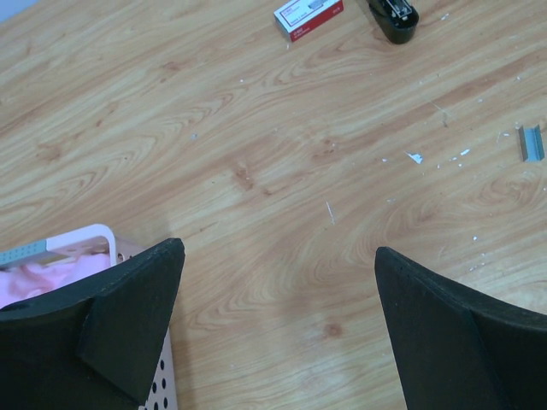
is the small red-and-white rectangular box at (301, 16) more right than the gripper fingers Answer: yes
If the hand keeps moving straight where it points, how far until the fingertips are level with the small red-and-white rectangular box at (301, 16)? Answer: 0.314 m
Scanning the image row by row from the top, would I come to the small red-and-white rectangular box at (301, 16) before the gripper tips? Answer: yes
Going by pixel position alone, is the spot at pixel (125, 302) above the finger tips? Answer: no
